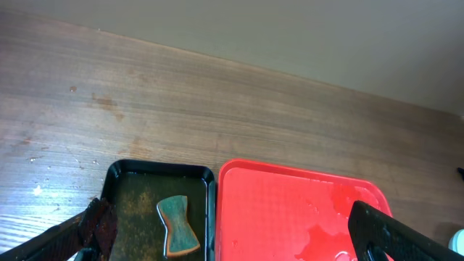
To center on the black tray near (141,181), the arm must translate left.
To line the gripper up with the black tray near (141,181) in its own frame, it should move 0.17 meters to the left and 0.20 meters down.
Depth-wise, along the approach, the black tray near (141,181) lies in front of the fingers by 0.28 meters.
